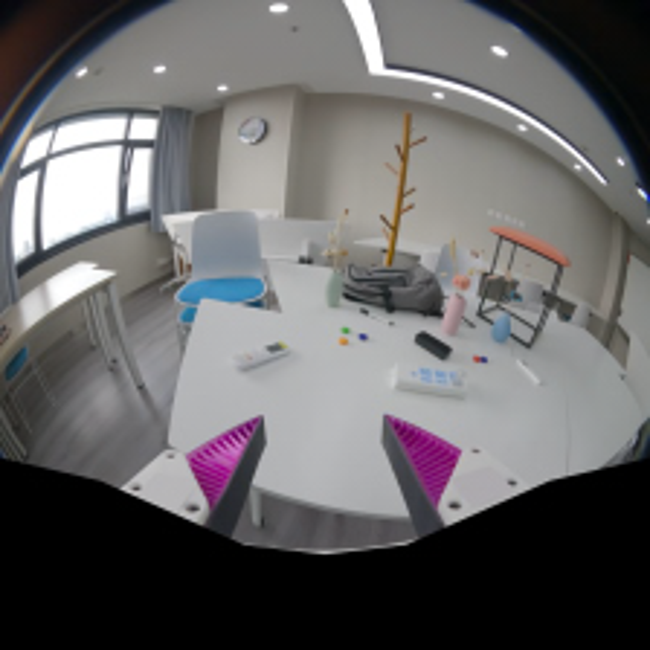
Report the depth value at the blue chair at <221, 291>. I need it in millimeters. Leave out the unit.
1188

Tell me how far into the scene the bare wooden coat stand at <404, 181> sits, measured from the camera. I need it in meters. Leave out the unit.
1.330

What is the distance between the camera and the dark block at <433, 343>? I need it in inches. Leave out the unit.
31.1

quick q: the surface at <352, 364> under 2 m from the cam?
Yes

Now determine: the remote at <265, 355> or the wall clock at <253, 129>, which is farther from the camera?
wall clock

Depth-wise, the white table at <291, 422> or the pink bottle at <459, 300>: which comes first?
white table

